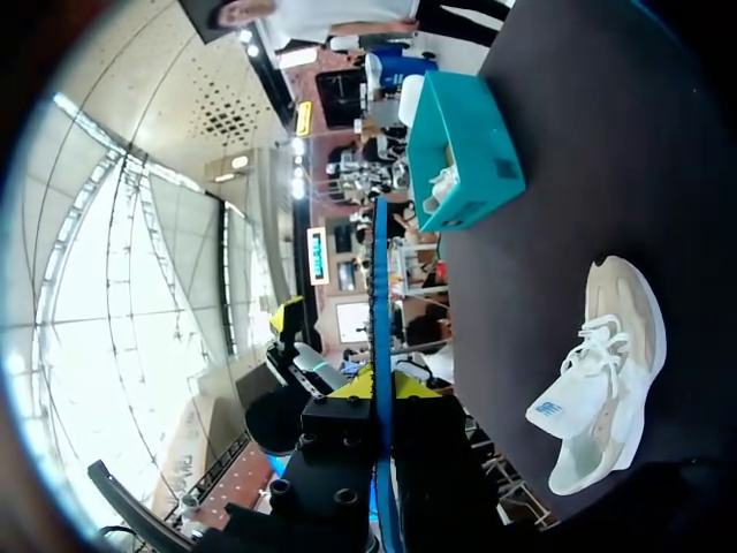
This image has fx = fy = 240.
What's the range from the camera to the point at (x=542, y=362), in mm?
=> around 370 mm
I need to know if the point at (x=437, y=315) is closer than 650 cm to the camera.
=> yes
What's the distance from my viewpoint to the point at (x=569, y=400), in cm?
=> around 15.0 cm
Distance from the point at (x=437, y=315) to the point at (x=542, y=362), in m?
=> around 2.309 m
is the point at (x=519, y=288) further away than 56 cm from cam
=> no
